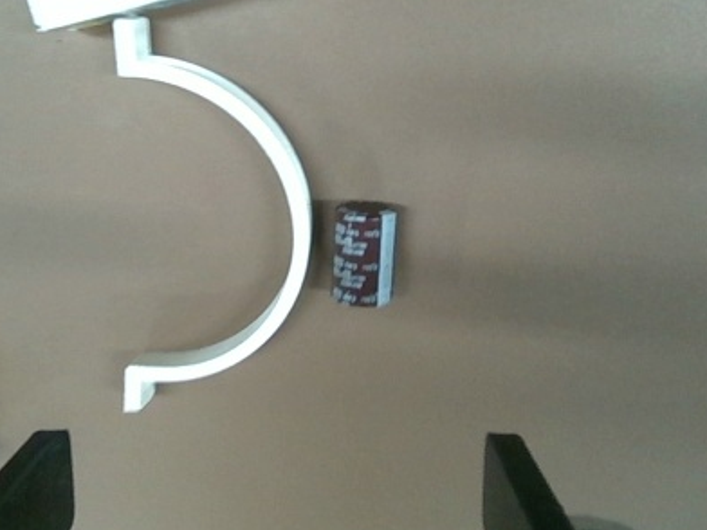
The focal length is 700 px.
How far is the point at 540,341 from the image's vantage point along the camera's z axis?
1.226 ft

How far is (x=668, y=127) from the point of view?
1.098 feet

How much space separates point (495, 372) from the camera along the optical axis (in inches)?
14.97

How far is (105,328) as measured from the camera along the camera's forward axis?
376 mm

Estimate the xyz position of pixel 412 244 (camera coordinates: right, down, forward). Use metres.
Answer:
(0.029, -0.011, 0.357)

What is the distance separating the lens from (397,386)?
384mm

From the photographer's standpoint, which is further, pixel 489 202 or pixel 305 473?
pixel 305 473

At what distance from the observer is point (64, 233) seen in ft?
1.173

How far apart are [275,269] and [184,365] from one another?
66 millimetres

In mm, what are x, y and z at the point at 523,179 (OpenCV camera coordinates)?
(83, -42, 344)

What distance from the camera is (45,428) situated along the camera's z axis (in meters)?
0.397

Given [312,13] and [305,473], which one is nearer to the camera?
[312,13]

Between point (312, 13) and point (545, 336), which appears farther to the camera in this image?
point (545, 336)

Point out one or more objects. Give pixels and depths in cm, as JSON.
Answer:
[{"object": "short dark cylindrical electrolytic capacitor", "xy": [367, 253], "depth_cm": 32.8}, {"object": "white curved plastic bracket", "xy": [300, 208], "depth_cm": 32.6}]

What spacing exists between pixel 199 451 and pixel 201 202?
0.478ft

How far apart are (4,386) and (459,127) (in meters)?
0.286

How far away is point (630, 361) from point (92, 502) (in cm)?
31.3

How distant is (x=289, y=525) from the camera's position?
0.416m
